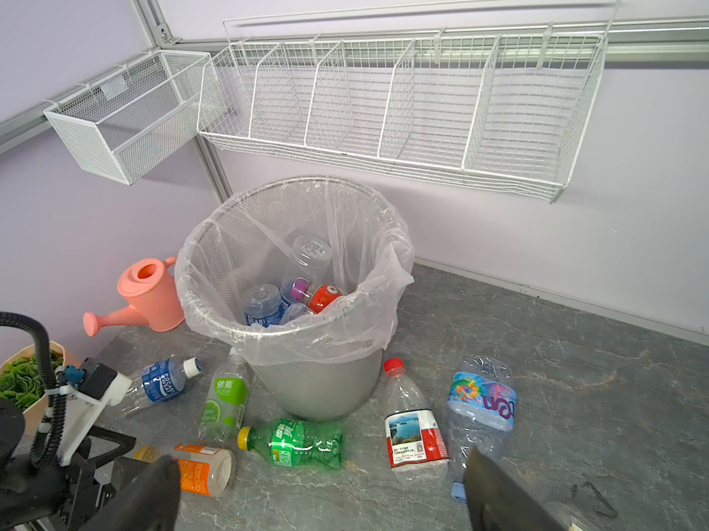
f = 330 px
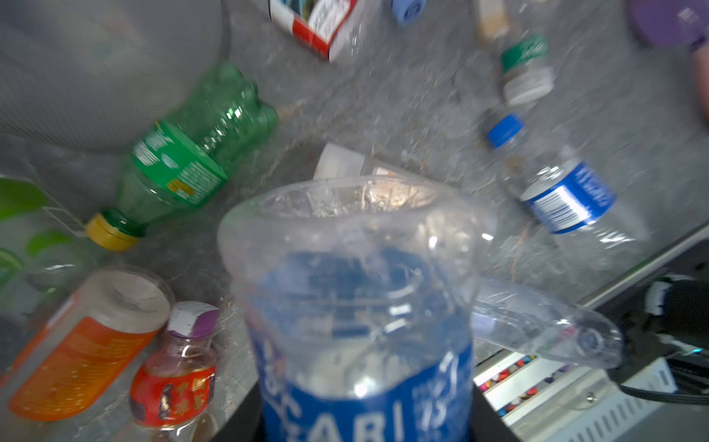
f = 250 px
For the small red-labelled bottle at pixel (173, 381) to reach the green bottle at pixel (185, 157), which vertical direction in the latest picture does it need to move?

Up

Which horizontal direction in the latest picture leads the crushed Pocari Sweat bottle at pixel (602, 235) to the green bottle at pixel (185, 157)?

Left

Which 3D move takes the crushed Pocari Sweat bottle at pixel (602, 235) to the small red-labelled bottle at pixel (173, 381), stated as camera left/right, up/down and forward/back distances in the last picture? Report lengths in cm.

34.1 cm left, then 9.4 cm down, then 3.8 cm back

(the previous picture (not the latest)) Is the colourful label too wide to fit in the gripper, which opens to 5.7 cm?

Yes

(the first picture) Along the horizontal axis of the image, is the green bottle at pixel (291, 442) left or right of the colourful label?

Left

